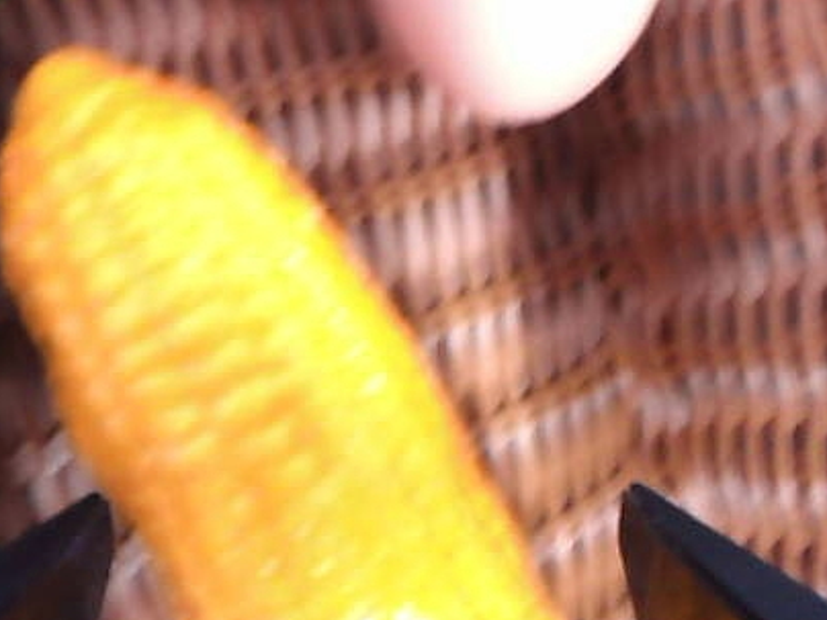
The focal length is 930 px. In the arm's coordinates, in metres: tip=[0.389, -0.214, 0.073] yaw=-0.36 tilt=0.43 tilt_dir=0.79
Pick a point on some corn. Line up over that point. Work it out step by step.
Corn: at (295, 477)
Where the gripper would land: (376, 515)
Offset right in the image ≈ -0.011 m
Offset up in the image ≈ 0.007 m
Image right, in the arm's axes = (cos(yaw), sin(yaw)) = (cos(-0.36), sin(-0.36)) = (0.936, -0.352)
Image up, in the arm's axes = (-sin(yaw), cos(yaw)) = (0.352, 0.936)
Move = offset right · image right + offset up · image up = -0.011 · (0.936, -0.352) + 0.007 · (0.352, 0.936) = (-0.008, 0.010) m
Goal = tip + move = (0.389, -0.214) + (-0.008, 0.010) = (0.381, -0.204) m
Distance to move = √((-0.008)² + 0.010²) = 0.013 m
Already lined up (within 0.02 m)? 0.013 < 0.02, so yes
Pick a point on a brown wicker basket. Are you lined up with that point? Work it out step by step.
Brown wicker basket: at (764, 332)
Where the gripper would land: (376, 515)
Offset right in the image ≈ 0.063 m
Offset up in the image ≈ 0.024 m
Image right, in the arm's axes = (cos(yaw), sin(yaw)) = (cos(-0.36), sin(-0.36)) = (0.936, -0.352)
Image up, in the arm's axes = (-sin(yaw), cos(yaw)) = (0.352, 0.936)
Move = offset right · image right + offset up · image up = 0.063 · (0.936, -0.352) + 0.024 · (0.352, 0.936) = (0.067, 0.000) m
Goal = tip + move = (0.389, -0.214) + (0.067, 0.000) = (0.456, -0.214) m
Distance to move = √(0.067² + 0.000²) = 0.067 m
Lined up (within 0.02 m)? 0.067 ≥ 0.02, so no
